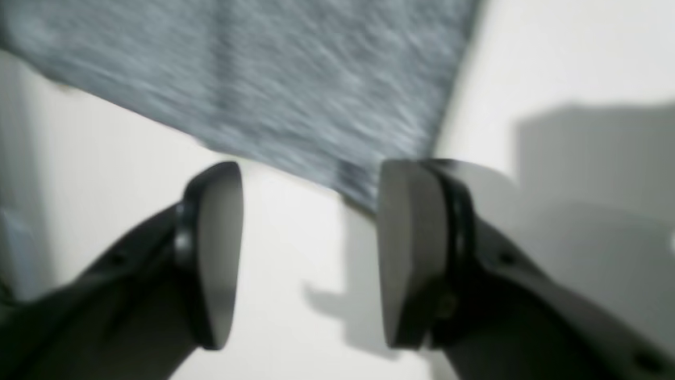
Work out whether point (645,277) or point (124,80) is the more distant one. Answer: Point (124,80).
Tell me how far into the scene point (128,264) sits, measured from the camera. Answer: Approx. 3.1 in.
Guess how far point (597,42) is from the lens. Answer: Approx. 4.4 in.
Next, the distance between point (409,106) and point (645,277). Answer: Approx. 3.3 in.
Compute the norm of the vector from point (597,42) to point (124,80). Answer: Approx. 10.5 in.
